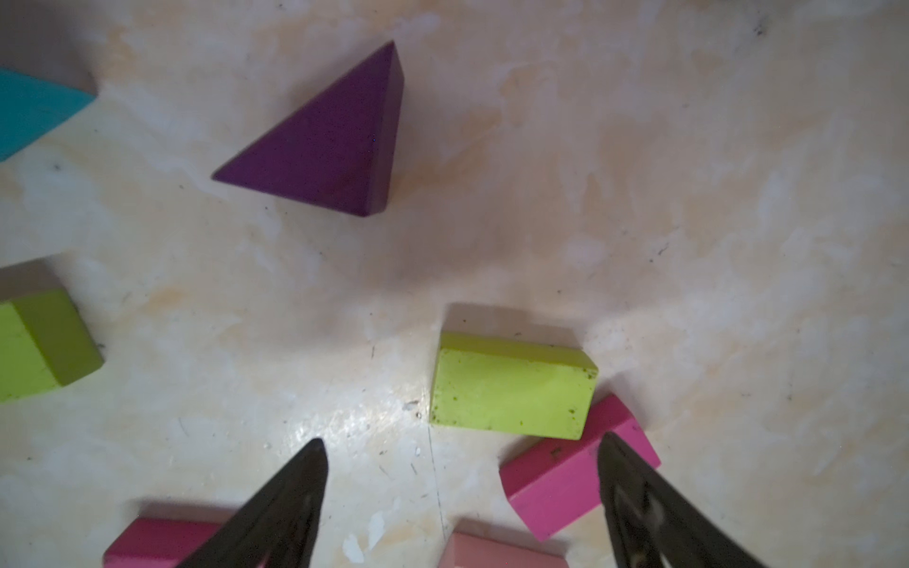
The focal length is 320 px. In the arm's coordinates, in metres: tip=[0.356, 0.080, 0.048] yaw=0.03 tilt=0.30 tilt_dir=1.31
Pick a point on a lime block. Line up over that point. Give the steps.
Lime block: pixel (512, 387)
Spot straight below the gripper: (451, 413)
Offset right in the picture ~ 0.023 m
Offset up in the picture ~ 0.008 m
Picture right, in the arm's axes = (cos(yaw), sin(yaw)) = (cos(0.03), sin(0.03)) = (1.000, 0.030)
Picture up, in the arm's axes = (-sin(yaw), cos(yaw)) = (-0.030, 1.000)
Move = offset right * picture right + offset up * picture up = 0.023 * (1.000, 0.030) + 0.008 * (-0.030, 1.000) = (0.023, 0.009) m
Target = tip + move = (0.356, 0.080) + (0.023, 0.009) = (0.379, 0.089) m
Distance to move = sqrt(0.023**2 + 0.009**2) = 0.025 m
Lined up to begin with (within 0.02 m)? 0.025 >= 0.02, so no
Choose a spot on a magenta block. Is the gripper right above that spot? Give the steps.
Magenta block: pixel (566, 486)
Spot straight below the gripper: (451, 413)
Offset right in the picture ~ 0.048 m
Offset up in the picture ~ -0.035 m
Picture right, in the arm's axes = (cos(yaw), sin(yaw)) = (cos(0.03), sin(0.03)) = (1.000, 0.030)
Picture up, in the arm's axes = (-sin(yaw), cos(yaw)) = (-0.030, 1.000)
Move = offset right * picture right + offset up * picture up = 0.048 * (1.000, 0.030) + (-0.035) * (-0.030, 1.000) = (0.049, -0.034) m
Target = tip + move = (0.356, 0.080) + (0.049, -0.034) = (0.405, 0.046) m
Distance to move = sqrt(0.049**2 + (-0.034)**2) = 0.060 m
Lined up (within 0.02 m)? 0.060 >= 0.02, so no
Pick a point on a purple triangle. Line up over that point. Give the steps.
Purple triangle: pixel (329, 143)
Spot straight below the gripper: (451, 413)
Offset right in the picture ~ -0.034 m
Offset up in the picture ~ 0.085 m
Picture right, in the arm's axes = (cos(yaw), sin(yaw)) = (cos(0.03), sin(0.03)) = (1.000, 0.030)
Picture up, in the arm's axes = (-sin(yaw), cos(yaw)) = (-0.030, 1.000)
Move = offset right * picture right + offset up * picture up = -0.034 * (1.000, 0.030) + 0.085 * (-0.030, 1.000) = (-0.037, 0.084) m
Target = tip + move = (0.356, 0.080) + (-0.037, 0.084) = (0.319, 0.164) m
Distance to move = sqrt((-0.037)**2 + 0.084**2) = 0.092 m
Lined up to begin with (within 0.02 m)? 0.092 >= 0.02, so no
